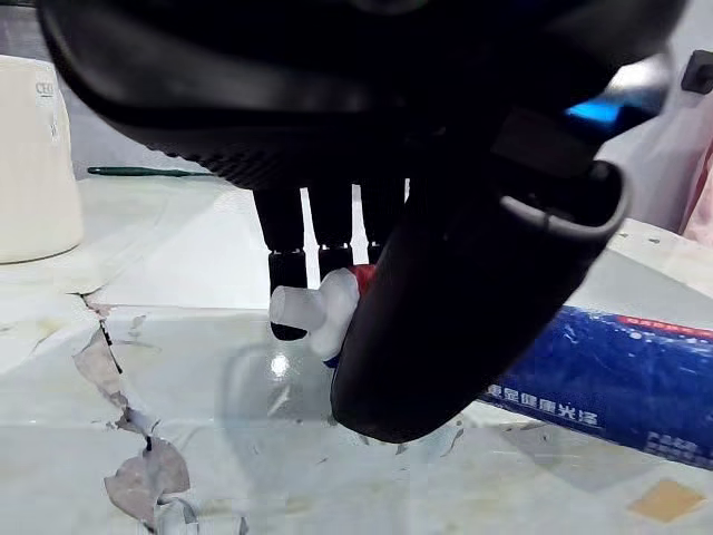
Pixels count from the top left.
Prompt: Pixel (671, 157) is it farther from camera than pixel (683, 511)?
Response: Yes.

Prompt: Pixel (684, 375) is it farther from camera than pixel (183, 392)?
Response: No.

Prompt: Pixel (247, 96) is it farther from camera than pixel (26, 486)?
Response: No.

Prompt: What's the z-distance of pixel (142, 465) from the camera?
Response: About 5 inches.

